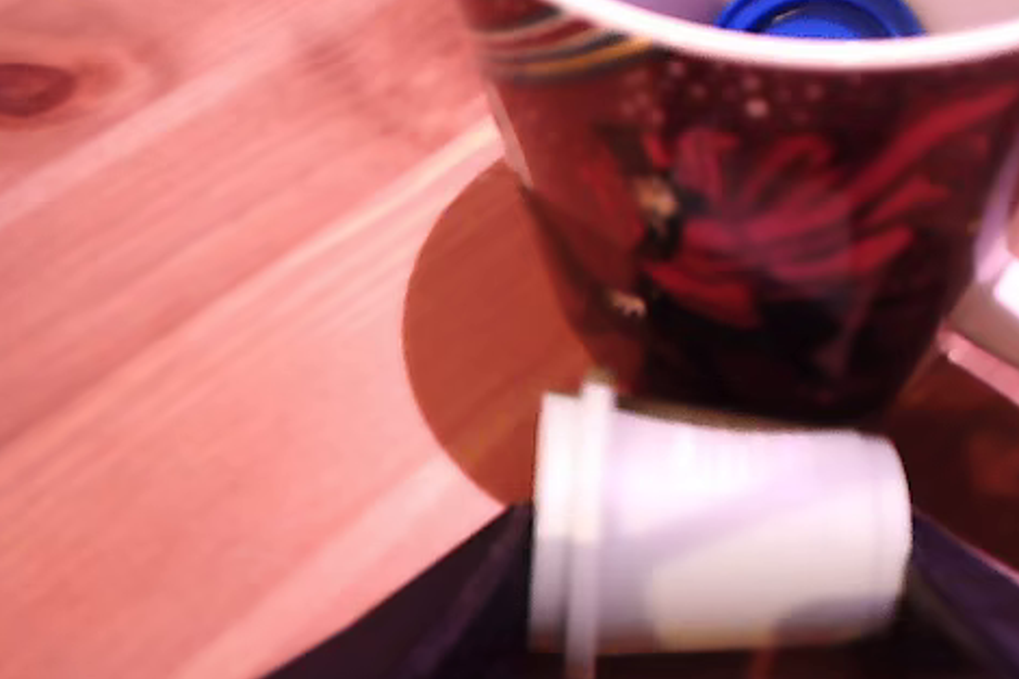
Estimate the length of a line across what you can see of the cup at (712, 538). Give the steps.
Actual size ≈ 4.2 cm
Endpoints: (534, 530), (908, 547)
Apparent size = √((908 - 534)² + (547 - 530)²) = 374 px
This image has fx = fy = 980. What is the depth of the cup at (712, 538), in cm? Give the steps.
Distance from the camera = focal length × actual size / apparent size = 980 × 4.2 / 374 = 11.0 cm
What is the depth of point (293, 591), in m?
0.139
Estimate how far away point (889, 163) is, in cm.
9.3
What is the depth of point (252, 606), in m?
0.138
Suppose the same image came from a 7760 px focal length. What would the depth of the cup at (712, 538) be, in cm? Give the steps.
Distance from the camera = focal length × actual size / apparent size = 7760 × 4.2 / 374 = 87.1 cm
